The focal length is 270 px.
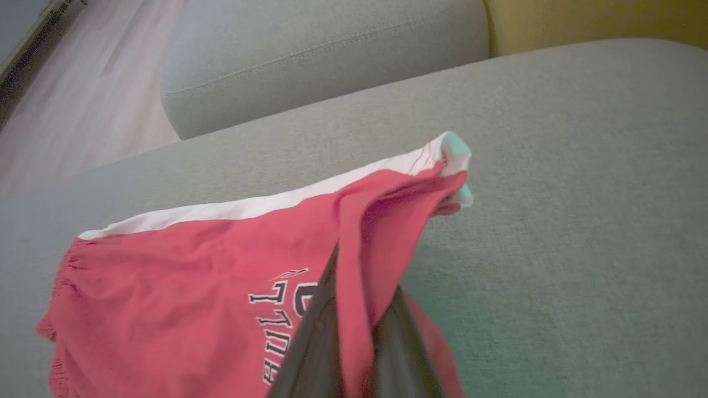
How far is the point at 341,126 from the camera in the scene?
25.7cm

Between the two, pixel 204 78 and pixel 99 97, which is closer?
pixel 204 78

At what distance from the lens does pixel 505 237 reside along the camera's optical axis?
17.3cm

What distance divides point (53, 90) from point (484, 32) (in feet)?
7.760

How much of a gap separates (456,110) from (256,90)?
333 millimetres

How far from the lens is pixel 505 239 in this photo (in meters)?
0.172

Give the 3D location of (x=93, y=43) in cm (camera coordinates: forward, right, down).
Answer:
(164.4, -167.0, -114.3)

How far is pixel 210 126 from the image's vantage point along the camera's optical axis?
478 mm

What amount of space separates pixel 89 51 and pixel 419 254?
8.130 ft

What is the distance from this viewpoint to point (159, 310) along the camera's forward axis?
0.170 m

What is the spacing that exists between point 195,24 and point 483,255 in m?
0.611

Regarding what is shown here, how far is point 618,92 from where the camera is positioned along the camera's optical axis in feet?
0.663

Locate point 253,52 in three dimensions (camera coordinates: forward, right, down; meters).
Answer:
(0.411, -0.155, -0.259)

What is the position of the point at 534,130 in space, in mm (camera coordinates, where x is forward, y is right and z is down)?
(202, 135, -68)

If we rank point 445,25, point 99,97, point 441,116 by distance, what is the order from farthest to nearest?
point 99,97
point 445,25
point 441,116

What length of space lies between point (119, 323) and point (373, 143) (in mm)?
225

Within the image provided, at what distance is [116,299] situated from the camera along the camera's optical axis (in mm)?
181

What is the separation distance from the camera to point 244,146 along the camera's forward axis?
0.284 meters

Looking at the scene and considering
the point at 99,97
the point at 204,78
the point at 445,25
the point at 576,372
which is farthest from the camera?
the point at 99,97

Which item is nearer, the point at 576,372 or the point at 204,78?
the point at 576,372

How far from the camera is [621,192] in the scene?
16.7 centimetres

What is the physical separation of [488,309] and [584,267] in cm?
6.1

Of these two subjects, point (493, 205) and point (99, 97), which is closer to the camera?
point (493, 205)
